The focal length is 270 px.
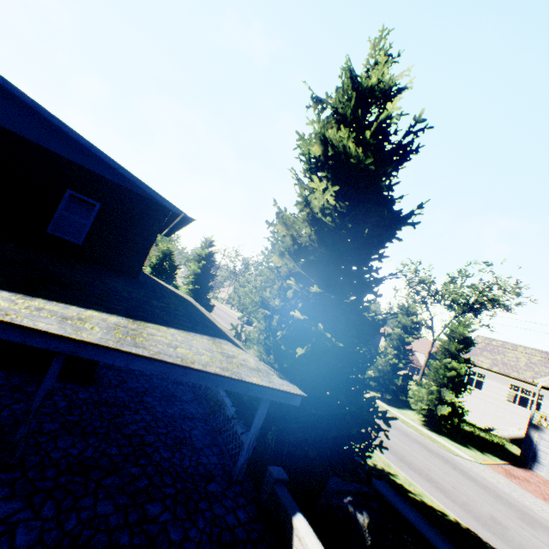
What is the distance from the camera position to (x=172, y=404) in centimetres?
1071

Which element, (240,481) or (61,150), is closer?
(240,481)

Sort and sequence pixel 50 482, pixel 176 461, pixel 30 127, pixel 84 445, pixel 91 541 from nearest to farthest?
pixel 91 541, pixel 50 482, pixel 84 445, pixel 176 461, pixel 30 127

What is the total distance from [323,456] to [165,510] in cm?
444

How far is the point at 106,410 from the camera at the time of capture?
8.66 metres

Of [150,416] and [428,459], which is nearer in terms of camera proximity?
[150,416]

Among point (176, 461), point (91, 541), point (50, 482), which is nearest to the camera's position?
point (91, 541)

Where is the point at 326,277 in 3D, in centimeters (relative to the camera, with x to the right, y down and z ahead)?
(177, 10, 938)

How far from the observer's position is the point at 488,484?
16047 mm

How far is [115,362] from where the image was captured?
5.73 meters

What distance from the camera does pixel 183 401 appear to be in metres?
11.3

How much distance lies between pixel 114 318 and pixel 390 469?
525 inches

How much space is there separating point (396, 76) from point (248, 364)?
10.8m

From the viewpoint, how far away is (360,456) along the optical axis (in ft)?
30.1

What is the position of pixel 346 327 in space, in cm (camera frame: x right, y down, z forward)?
(235, 171, 890)

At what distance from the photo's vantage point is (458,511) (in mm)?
11266

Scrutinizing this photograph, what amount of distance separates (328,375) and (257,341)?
310cm

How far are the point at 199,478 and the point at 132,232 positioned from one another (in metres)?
8.22

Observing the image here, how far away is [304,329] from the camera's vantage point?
1044 centimetres

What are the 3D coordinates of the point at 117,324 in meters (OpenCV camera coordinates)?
(-3.74, 1.20, 6.55)

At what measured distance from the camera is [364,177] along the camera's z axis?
29.9 feet

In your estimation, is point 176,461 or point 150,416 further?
point 150,416

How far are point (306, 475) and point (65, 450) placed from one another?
6.74m
